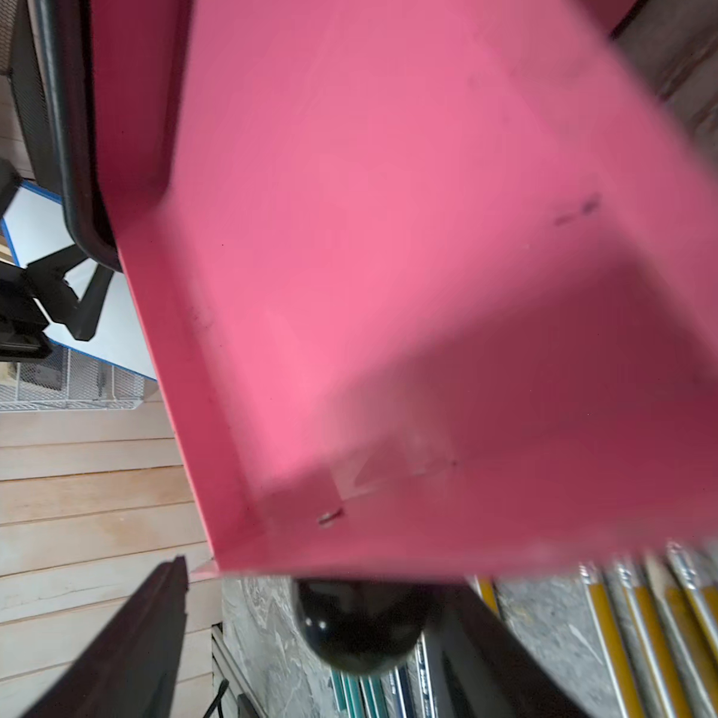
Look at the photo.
Prompt: left/right distance from the fingertips to the round black knob at x=355, y=626
Response: Right by 0.9 cm

